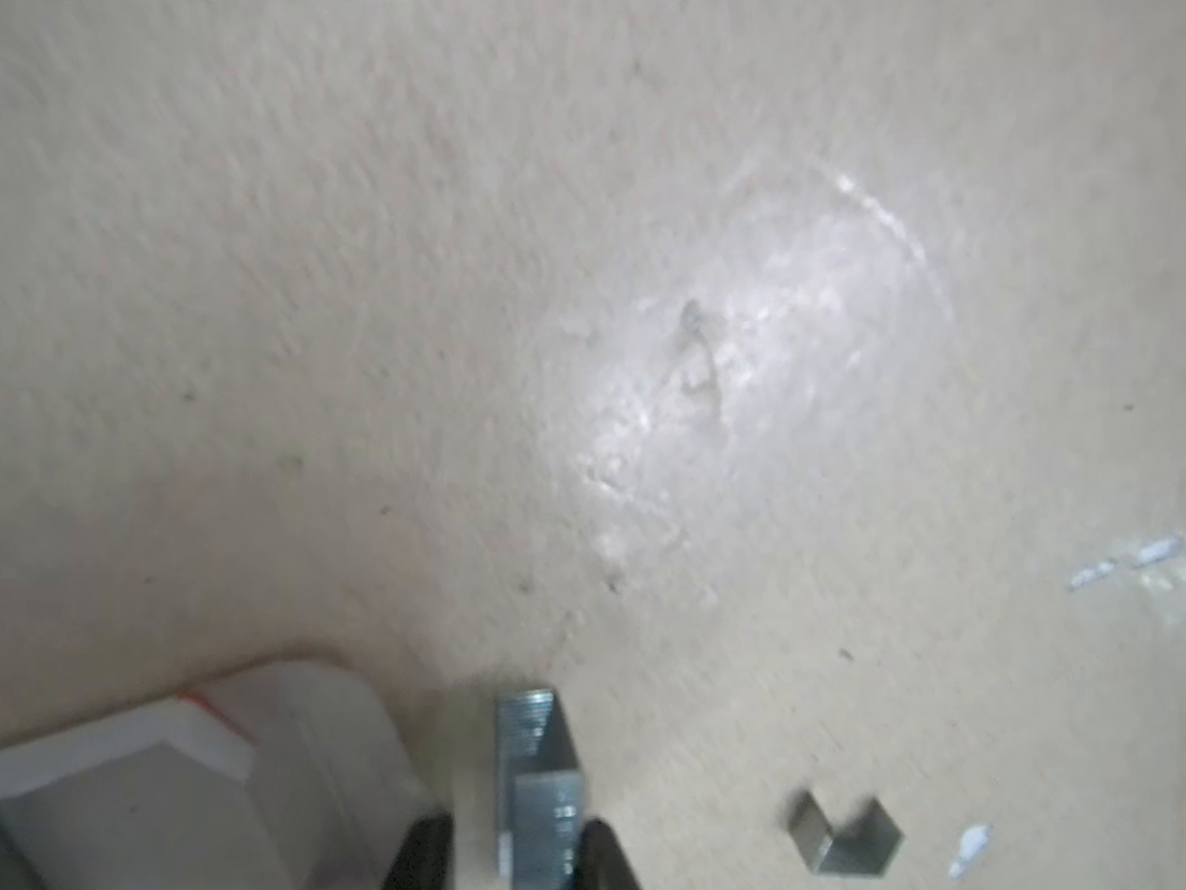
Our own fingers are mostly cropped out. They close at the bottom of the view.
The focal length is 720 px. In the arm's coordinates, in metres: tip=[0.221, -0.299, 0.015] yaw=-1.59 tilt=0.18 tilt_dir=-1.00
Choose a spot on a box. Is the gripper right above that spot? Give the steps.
Box: at (24, 834)
Spot straight below the gripper: (503, 868)
Gap right in the picture ≈ -0.056 m
Gap up in the picture ≈ 0.012 m
Picture right, in the arm's axes = (cos(yaw), sin(yaw)) = (cos(-1.59), sin(-1.59)) = (-0.019, -1.000)
Picture up, in the arm's axes = (-sin(yaw), cos(yaw)) = (1.000, -0.019)
Move = gap right × picture right + gap up × picture up = -0.056 × (-0.019, -1.000) + 0.012 × (1.000, -0.019) = (0.013, 0.056) m
New position = tip + move = (0.221, -0.299) + (0.013, 0.056) = (0.234, -0.243) m
Length of the move = √(0.013² + 0.056²) = 0.057 m
Lined up (within 0.02 m)? 0.057 ≥ 0.02, so no
